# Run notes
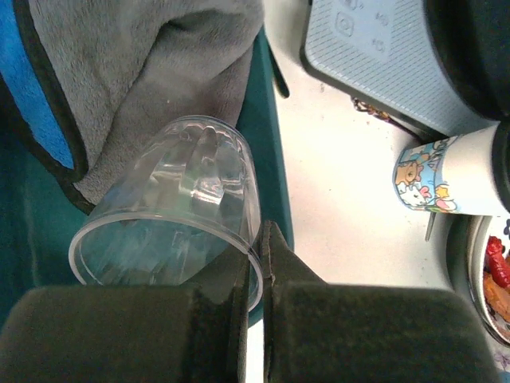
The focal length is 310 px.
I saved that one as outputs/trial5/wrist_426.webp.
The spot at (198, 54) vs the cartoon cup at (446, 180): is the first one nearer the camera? yes
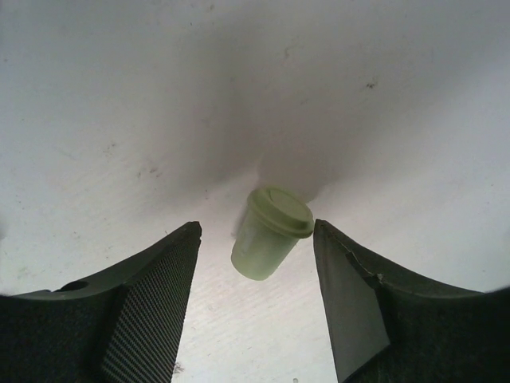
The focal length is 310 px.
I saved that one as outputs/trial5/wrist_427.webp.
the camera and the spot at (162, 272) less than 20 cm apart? yes
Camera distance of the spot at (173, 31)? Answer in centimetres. ~15.4 cm
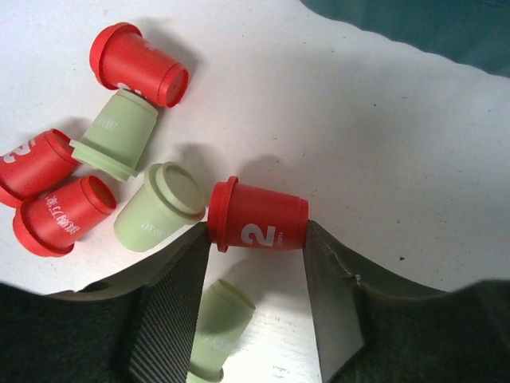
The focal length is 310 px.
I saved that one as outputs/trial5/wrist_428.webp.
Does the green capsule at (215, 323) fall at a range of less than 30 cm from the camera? yes
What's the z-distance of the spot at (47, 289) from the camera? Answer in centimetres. ~19.4 cm
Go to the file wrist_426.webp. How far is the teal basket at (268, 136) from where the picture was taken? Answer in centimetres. ~20.3 cm
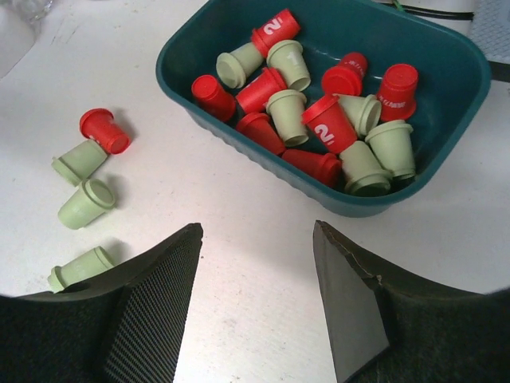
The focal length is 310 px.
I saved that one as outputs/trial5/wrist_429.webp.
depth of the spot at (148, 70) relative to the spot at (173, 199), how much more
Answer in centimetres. ~7.1 cm
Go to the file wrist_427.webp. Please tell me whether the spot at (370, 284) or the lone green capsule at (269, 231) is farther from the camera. the lone green capsule at (269, 231)
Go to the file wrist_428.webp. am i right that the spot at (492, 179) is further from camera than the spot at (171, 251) yes
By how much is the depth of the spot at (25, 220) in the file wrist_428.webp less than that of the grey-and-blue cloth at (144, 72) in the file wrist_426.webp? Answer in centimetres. 3.2 cm
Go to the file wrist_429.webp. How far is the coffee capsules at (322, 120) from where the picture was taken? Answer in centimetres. ~24.3 cm
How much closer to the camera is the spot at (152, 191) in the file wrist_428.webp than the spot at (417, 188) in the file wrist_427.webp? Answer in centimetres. 2.5 cm
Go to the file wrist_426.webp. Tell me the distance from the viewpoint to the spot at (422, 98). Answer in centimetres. ~29.2 cm
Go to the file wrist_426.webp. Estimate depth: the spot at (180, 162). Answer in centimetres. ~12.9 cm
